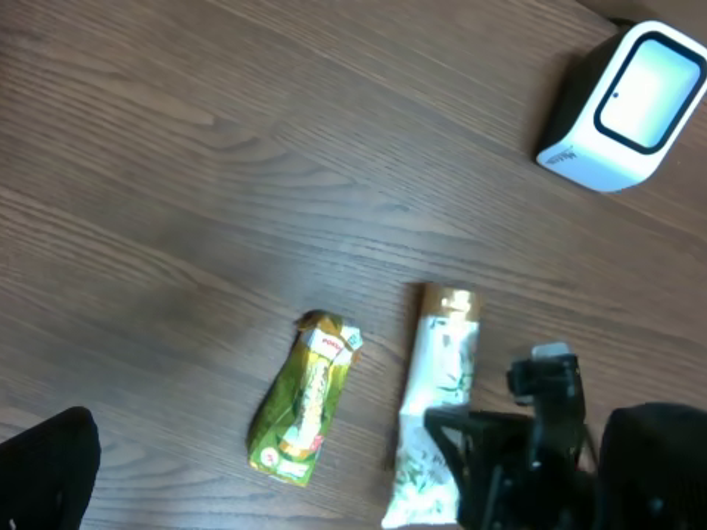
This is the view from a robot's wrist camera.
Q: Quick one: is the yellow-green packet under 10 centimetres wide? (Y/N)
A: Y.
Q: The yellow-green packet length, in centimeters? Reply in plain English.
A: That's around 13.6 centimetres.
Q: How far away does the yellow-green packet sit from the point where this was shot, in centimeters? Reply in plain English.
A: Its depth is about 37.9 centimetres.
